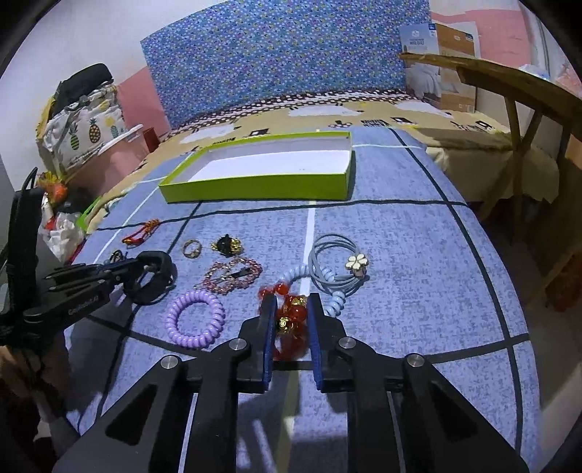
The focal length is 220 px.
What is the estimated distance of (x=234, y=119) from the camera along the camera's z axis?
1.05m

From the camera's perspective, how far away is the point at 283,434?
9.1 centimetres

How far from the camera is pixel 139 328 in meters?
0.16

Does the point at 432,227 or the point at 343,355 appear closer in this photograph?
the point at 343,355

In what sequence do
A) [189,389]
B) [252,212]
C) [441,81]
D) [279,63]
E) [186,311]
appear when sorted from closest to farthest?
[189,389] < [186,311] < [252,212] < [441,81] < [279,63]

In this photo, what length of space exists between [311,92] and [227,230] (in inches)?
53.90

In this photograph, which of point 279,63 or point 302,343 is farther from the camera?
point 279,63

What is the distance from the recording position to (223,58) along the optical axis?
1.01m

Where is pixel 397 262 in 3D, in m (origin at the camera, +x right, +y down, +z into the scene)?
(0.087, 0.015, 0.166)

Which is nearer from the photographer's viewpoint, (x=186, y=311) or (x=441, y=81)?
(x=186, y=311)

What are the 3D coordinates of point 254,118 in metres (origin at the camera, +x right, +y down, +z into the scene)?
(-0.171, -0.623, 0.973)

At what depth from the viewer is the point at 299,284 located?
0.17 m

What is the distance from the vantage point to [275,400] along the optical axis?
0.11 meters

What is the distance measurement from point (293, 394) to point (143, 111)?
1.86 metres

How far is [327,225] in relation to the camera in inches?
8.33

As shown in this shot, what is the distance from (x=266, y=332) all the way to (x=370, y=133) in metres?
0.43

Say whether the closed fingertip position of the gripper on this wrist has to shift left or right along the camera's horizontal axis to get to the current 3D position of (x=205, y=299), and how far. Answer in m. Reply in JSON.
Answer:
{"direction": "left", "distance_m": 0.069}

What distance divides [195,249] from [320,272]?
0.13 metres

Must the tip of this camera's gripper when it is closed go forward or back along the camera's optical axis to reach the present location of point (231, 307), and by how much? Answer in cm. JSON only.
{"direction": "forward", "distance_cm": 3.4}

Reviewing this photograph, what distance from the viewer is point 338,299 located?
0.15 meters

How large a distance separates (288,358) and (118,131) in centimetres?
134.4

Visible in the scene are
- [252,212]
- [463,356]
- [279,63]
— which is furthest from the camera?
[279,63]

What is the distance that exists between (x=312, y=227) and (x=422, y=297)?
118 millimetres

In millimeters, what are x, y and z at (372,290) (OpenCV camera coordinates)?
(60, 34, 153)

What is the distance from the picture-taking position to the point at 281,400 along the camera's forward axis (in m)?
0.11

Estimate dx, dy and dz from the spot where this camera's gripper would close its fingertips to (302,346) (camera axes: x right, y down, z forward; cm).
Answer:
(0.7, 2.7, 0.1)

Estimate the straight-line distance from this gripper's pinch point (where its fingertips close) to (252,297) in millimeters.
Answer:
49
